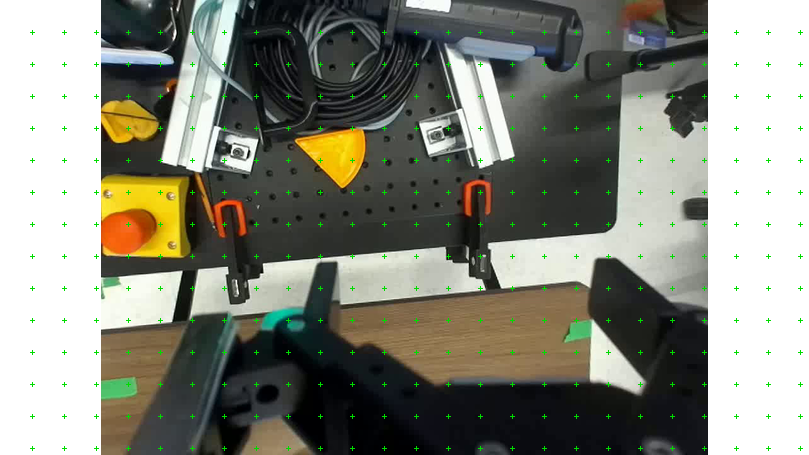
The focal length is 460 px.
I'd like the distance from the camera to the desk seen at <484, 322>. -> 0.596 m
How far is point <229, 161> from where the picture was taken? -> 0.473 m
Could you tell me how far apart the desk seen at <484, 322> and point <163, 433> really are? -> 0.543 m
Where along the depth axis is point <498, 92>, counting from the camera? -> 0.517 m
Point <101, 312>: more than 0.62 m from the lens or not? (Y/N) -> Y
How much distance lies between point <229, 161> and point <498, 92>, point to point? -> 0.299 m
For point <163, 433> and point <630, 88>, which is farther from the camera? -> point <630, 88>
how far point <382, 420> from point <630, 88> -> 1.441 m
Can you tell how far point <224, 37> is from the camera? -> 0.430 m
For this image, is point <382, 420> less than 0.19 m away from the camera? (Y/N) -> Y
